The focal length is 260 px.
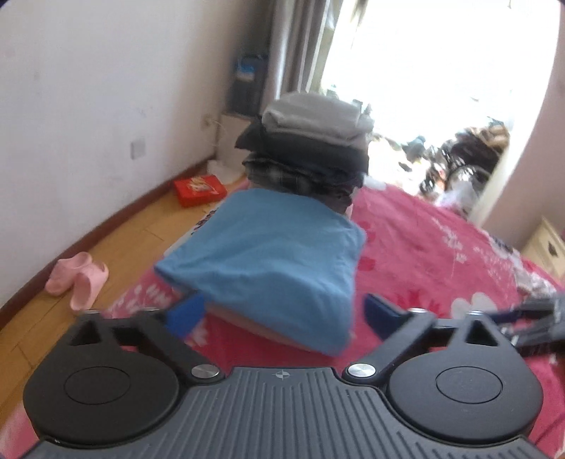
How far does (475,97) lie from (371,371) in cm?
306.2

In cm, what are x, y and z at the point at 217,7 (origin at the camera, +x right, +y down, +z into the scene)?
(-33.9, -109.8, 93.1)

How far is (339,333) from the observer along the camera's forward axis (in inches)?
11.71

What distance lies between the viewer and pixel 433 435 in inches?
1.48

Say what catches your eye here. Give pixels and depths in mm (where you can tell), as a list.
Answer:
- cream cabinet (547,247)
- pink floral blanket (424,254): 573 mm
- red box (200,190): 1311 mm
- folded blue garment (268,261): 344 mm

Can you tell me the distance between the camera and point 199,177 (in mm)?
1408

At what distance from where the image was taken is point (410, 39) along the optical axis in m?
1.92

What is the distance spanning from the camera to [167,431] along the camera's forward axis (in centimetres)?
4.0

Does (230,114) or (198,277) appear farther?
(230,114)

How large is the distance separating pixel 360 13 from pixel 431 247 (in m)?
2.24

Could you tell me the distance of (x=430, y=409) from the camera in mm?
45

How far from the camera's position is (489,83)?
5.938ft

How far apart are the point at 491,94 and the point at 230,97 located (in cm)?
258.6

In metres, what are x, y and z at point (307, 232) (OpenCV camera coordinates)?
(0.033, 0.004, 0.419)

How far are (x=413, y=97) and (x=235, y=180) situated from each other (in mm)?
2039

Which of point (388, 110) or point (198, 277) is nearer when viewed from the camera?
point (198, 277)

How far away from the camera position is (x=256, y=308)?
11.81 inches

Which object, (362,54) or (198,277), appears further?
(362,54)
